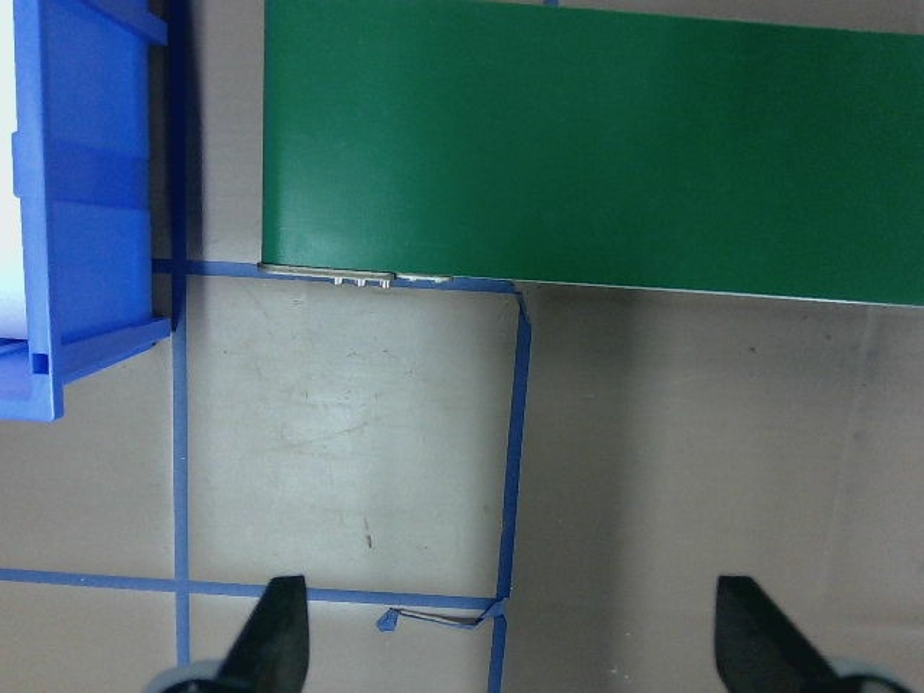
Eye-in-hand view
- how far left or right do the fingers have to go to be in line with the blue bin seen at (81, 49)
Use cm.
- Roughly 21.7 cm left.
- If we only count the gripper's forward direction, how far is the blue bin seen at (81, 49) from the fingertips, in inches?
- Roughly 8.4 in.
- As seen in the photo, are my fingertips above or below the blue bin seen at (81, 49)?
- The fingertips appear below the blue bin seen at (81, 49) in the photo.
